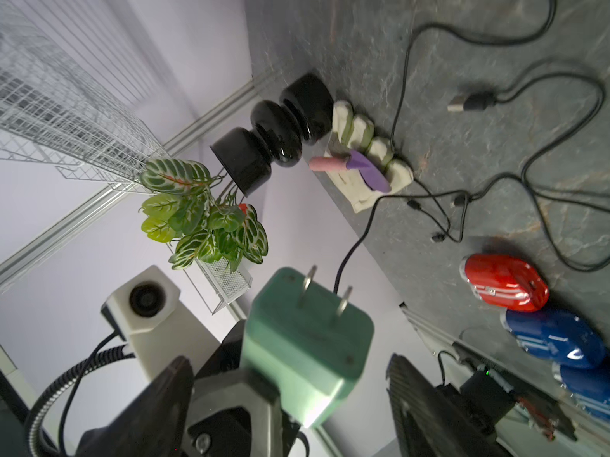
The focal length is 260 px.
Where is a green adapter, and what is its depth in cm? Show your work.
Pixel: (307, 333)
Endpoints: (271, 382), (341, 299)
Apparent span = √((341 - 271)² + (382 - 299)²) = 109 px
Real span ≈ 3.7 cm
Distance = focal length × real span / apparent span = 260 × 3.7 / 109 = 8.8 cm
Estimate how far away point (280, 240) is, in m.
0.733
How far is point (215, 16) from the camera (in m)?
0.480
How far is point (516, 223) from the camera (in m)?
0.233
